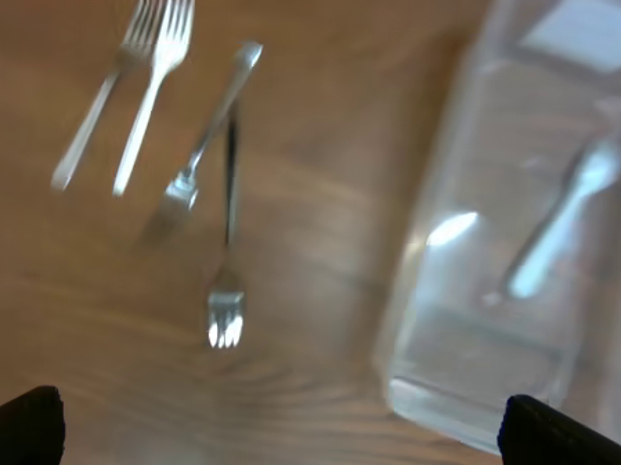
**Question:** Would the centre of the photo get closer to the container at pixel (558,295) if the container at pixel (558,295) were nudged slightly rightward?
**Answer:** No.

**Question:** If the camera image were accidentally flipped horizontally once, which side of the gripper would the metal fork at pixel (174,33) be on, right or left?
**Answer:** Right.

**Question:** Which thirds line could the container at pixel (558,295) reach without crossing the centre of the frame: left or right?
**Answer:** Right.

